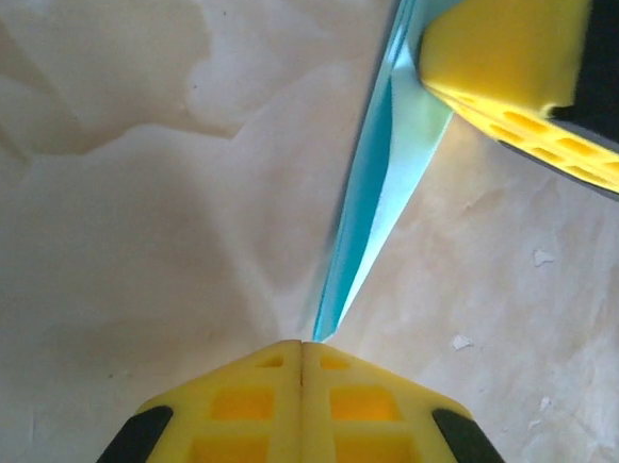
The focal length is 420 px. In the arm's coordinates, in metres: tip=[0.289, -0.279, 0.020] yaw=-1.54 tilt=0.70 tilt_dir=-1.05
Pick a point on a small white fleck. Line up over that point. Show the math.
Small white fleck: at (460, 341)
Where the gripper would land: (289, 355)
Error right in the picture: about 0.068 m
Error up in the picture: about -0.014 m (as if seen from straight overhead; perspective puts the point's pixel above the landing spot)
Picture right, in the arm's axes = (cos(yaw), sin(yaw)) = (cos(-1.54), sin(-1.54)) = (0.031, -1.000)
Picture up, in the arm's axes = (-sin(yaw), cos(yaw)) = (1.000, 0.031)
Move = error right * picture right + error up * picture up = 0.068 * (0.031, -1.000) + (-0.014) * (1.000, 0.031) = (-0.012, -0.068) m
Goal = tip + move = (0.289, -0.279) + (-0.012, -0.068) = (0.277, -0.347) m
Distance to move = sqrt((-0.012)^2 + (-0.068)^2) = 0.069 m
Lined up to begin with (within 0.02 m)? 0.069 >= 0.02, so no
